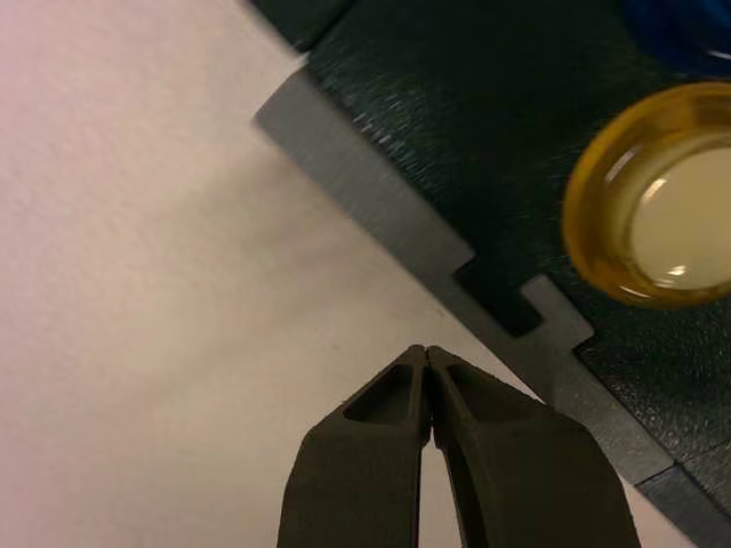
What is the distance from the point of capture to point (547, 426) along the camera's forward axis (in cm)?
8.4

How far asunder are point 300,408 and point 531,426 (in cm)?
12.7

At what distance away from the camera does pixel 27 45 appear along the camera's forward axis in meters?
0.141

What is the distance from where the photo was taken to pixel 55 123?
0.151 meters

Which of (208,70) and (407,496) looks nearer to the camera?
(407,496)

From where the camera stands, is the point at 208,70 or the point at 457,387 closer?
the point at 457,387

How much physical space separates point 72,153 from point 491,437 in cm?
14.7

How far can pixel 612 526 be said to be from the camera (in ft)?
0.219

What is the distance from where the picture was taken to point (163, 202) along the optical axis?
6.34 inches

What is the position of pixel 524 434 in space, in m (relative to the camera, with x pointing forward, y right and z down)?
(0.082, 0.027, 0.027)

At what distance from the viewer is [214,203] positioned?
161 millimetres

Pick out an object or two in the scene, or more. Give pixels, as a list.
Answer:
- yellow button (689,194)

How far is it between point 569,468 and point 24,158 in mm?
171

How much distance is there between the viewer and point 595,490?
2.70 inches

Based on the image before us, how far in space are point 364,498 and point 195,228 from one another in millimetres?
119

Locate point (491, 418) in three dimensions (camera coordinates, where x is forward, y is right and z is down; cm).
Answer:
(9.1, 2.4, 2.7)

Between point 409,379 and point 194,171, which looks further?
point 194,171

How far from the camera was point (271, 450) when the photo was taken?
20.8cm
